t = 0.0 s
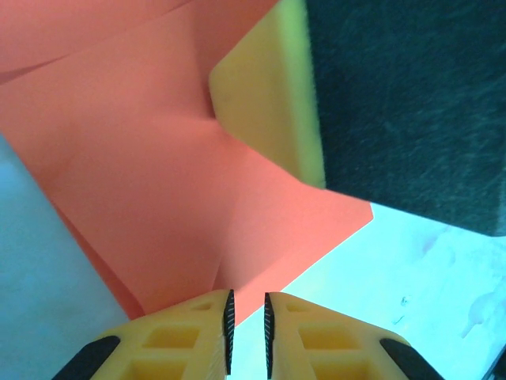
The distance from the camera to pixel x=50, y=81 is 67 mm.
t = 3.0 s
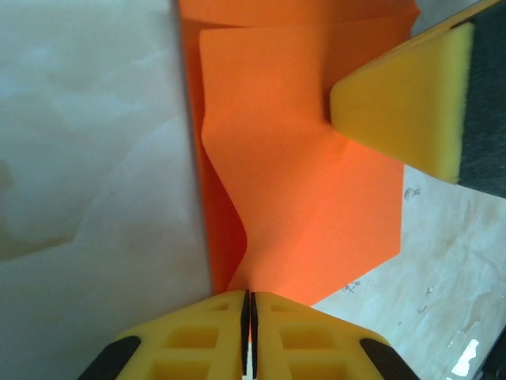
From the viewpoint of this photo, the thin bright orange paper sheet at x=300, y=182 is 99 mm away.
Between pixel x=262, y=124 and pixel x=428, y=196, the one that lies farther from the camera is pixel x=428, y=196.
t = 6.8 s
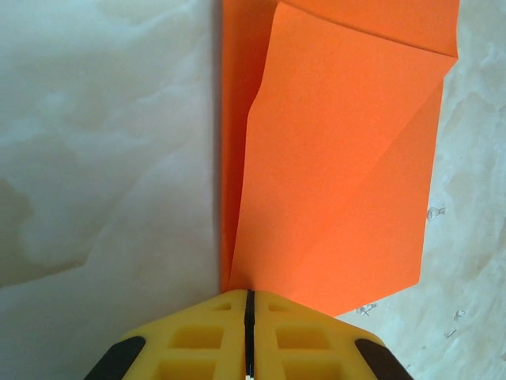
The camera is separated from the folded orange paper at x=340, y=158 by 100 mm.
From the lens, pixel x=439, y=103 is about 123 mm away.
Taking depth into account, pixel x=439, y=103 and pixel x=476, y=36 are 36 mm apart.
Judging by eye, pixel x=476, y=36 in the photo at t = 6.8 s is 130 mm from the camera.
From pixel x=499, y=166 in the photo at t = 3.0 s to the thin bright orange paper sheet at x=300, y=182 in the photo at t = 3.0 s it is 50 mm.
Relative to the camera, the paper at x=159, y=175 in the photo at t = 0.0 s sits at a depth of 84 mm.
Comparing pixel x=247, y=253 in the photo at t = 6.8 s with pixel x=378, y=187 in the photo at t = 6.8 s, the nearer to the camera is pixel x=247, y=253 in the photo at t = 6.8 s.
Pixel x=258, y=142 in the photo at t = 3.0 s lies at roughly 87 mm from the camera.
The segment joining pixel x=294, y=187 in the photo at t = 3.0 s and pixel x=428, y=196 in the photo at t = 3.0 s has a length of 94 mm.
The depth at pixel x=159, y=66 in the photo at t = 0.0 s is 79 mm.
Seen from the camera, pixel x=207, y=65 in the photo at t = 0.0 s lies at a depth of 85 mm.
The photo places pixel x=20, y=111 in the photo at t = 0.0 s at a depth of 65 mm.
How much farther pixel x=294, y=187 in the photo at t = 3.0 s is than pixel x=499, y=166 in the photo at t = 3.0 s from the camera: 27 mm.
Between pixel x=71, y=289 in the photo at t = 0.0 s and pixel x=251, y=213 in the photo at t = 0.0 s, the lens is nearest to pixel x=71, y=289 in the photo at t = 0.0 s.
